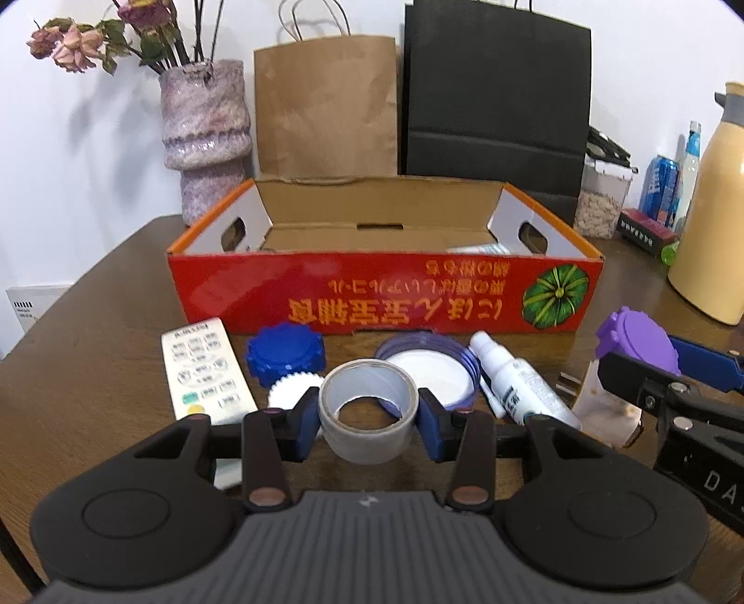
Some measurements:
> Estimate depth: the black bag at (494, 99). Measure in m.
0.362 meters.
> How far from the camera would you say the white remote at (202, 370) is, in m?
0.195 meters.
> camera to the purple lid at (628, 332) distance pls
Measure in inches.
5.2 inches.
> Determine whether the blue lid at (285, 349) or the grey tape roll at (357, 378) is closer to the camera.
The grey tape roll.
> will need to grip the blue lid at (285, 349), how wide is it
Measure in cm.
5.3 centimeters.
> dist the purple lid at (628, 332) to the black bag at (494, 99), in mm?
363 millimeters.
